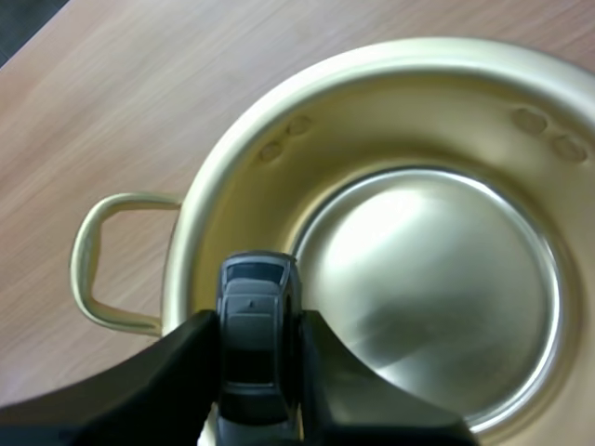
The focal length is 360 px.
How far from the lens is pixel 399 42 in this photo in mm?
121

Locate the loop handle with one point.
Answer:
(84,260)

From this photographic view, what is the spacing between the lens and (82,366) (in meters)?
0.254

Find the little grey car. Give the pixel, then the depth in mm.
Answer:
[253,339], 101 mm

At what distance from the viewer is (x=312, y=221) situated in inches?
7.34

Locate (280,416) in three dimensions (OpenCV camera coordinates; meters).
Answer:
(-0.005, 0.054, 0.101)

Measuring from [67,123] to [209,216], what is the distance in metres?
0.248

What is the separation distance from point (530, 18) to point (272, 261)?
0.564 ft

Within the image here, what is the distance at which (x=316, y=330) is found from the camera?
0.326ft

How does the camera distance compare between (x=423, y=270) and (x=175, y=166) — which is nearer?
(x=423, y=270)

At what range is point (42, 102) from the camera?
332 mm

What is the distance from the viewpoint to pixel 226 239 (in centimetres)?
15.7

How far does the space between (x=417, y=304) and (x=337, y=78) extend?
10.5 centimetres

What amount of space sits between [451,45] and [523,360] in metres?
0.126

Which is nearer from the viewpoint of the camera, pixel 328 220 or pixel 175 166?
pixel 328 220

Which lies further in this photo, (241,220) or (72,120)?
(72,120)

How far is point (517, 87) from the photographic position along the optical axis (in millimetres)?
105

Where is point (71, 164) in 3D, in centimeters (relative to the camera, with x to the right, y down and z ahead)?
(-19.1, -5.2, 29.8)

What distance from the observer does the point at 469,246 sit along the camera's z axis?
0.527ft
